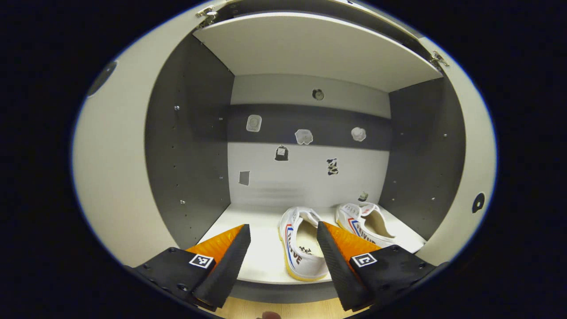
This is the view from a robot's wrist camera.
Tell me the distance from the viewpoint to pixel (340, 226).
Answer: 29.5 cm
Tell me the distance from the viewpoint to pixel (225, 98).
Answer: 31.0 cm
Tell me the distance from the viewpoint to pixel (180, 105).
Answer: 15.6 cm
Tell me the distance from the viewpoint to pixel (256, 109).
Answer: 34.9 cm
